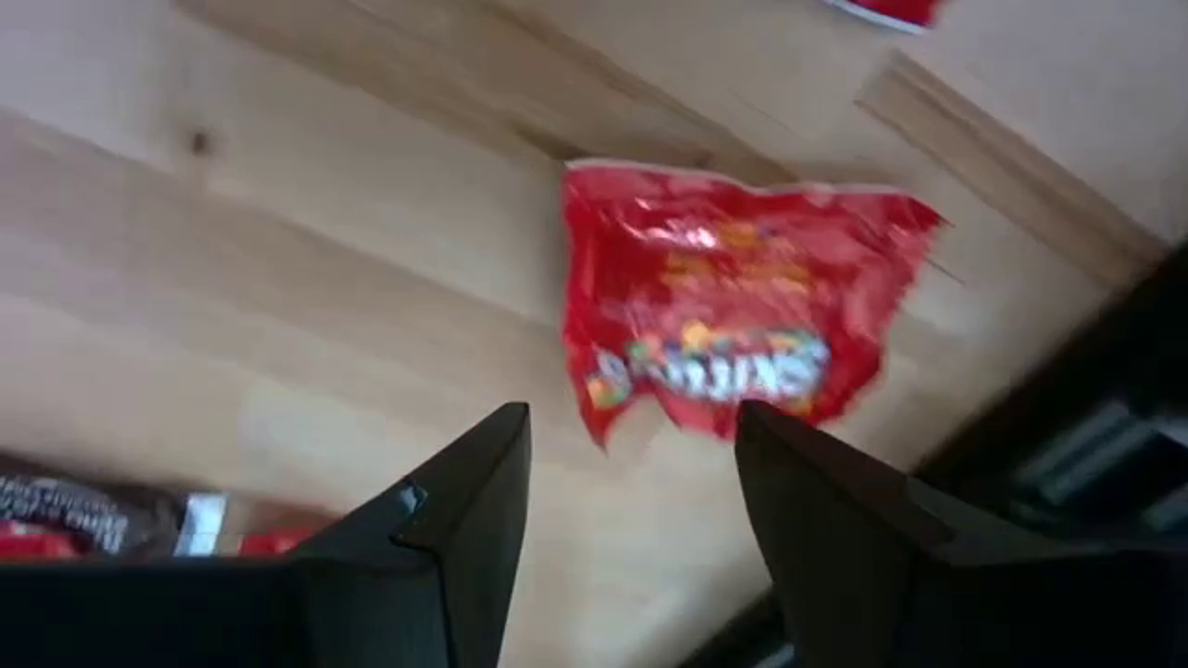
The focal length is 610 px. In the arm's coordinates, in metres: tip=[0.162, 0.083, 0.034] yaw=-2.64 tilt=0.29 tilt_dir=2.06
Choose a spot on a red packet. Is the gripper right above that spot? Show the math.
Red packet: pixel (739, 281)
Going straight down, the gripper lands at: (640, 330)
Offset right in the picture ≈ 0.020 m
Offset up in the picture ≈ 0.012 m
Picture right, in the arm's axes = (cos(yaw), sin(yaw)) = (cos(-2.64), sin(-2.64)) = (-0.877, -0.481)
Picture up, in the arm's axes = (-sin(yaw), cos(yaw)) = (0.481, -0.877)
Move = offset right * picture right + offset up * picture up = 0.020 * (-0.877, -0.481) + 0.012 * (0.481, -0.877) = (-0.012, -0.020) m
New position = tip + move = (0.162, 0.083) + (-0.012, -0.020) = (0.150, 0.063) m
Length of the move = sqrt((-0.012)^2 + (-0.020)^2) = 0.023 m
Lined up (within 0.02 m)? 0.023 >= 0.02, so no
